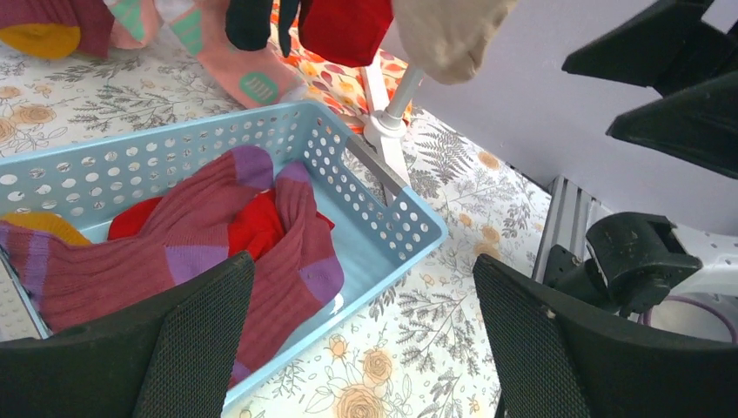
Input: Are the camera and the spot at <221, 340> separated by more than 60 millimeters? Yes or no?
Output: Yes.
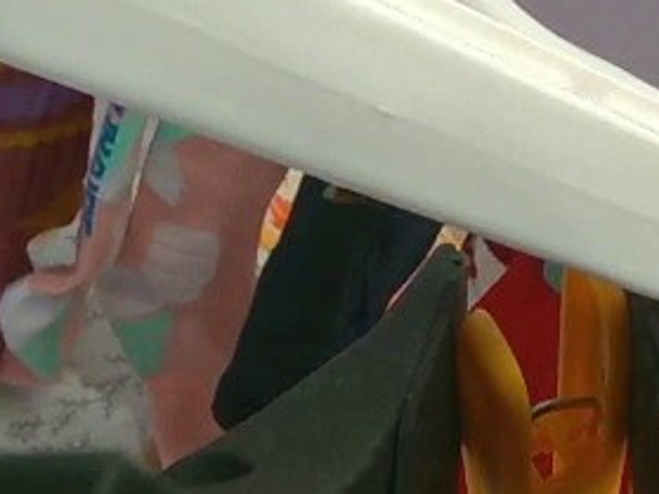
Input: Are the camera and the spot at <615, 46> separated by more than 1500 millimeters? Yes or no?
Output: No.
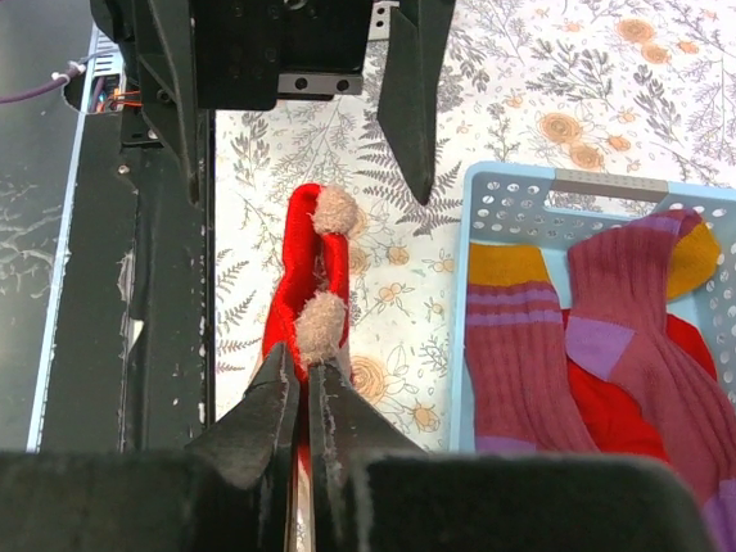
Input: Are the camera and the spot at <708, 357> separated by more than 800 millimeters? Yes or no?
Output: No.
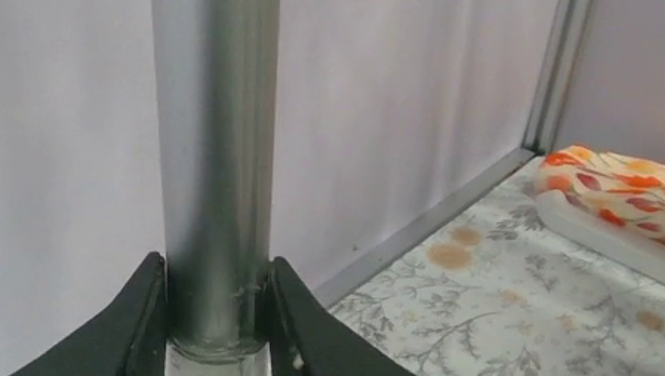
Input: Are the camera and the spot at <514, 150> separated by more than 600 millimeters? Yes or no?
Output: Yes.
